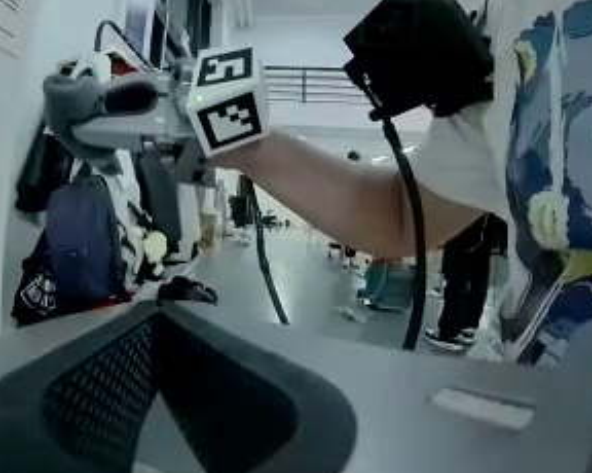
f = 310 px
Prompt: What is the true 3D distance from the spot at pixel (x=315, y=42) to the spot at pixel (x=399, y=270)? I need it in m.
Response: 4.66 m.

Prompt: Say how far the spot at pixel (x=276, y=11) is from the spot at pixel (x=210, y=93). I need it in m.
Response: 6.52 m.

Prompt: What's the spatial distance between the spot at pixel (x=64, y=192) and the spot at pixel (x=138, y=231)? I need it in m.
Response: 0.30 m.

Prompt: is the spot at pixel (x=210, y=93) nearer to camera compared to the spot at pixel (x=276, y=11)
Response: Yes.

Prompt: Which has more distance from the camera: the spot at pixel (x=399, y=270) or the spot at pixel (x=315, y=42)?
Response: The spot at pixel (x=315, y=42).

